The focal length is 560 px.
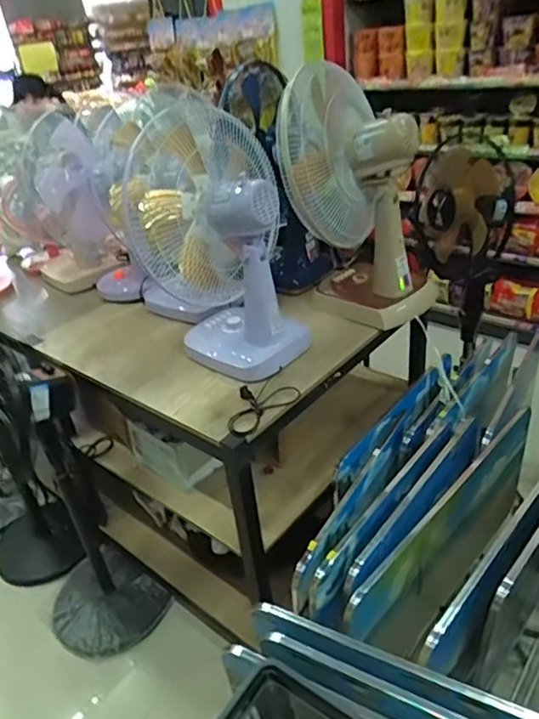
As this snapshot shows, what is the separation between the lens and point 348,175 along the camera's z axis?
4.373 ft

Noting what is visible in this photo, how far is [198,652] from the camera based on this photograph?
181.6 cm

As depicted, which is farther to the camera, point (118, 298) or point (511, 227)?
point (511, 227)

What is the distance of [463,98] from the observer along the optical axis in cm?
236.4

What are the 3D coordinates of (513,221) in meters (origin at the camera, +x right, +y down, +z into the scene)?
(1.084, -0.612, 2.486)

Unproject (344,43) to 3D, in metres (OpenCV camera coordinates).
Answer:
(0.332, -1.392, 2.471)

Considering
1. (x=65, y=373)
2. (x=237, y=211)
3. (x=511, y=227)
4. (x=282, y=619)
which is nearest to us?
(x=282, y=619)

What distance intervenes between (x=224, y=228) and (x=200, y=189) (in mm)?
106

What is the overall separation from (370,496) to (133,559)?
3.306ft

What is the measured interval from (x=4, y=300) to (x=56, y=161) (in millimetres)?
588

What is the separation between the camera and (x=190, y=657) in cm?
180.6

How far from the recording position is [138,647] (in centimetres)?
179.0

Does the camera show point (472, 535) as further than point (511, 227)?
No

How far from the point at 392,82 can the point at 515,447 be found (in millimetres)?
1853

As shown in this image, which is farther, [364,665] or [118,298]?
[118,298]

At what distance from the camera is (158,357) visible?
1.50 meters

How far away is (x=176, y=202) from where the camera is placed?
1.21 metres

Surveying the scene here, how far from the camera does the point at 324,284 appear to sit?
1702 millimetres

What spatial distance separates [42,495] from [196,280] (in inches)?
52.00

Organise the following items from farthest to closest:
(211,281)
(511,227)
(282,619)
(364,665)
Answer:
(511,227) → (211,281) → (282,619) → (364,665)

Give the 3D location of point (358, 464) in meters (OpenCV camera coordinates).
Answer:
(0.227, 0.268, 1.433)

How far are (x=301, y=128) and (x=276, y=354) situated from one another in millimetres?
542

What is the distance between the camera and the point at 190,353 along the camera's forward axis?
55.51 inches
